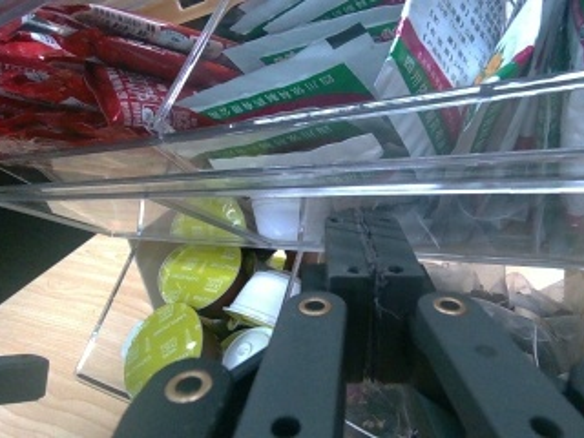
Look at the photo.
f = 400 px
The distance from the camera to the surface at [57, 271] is 59.2 cm.
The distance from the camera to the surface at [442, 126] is 10.8 cm.
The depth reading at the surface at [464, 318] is 6.6 cm.
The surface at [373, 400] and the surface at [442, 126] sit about 11.3 cm from each other.
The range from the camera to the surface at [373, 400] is 15.9 cm.
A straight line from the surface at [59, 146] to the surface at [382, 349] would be 14.9 cm long.
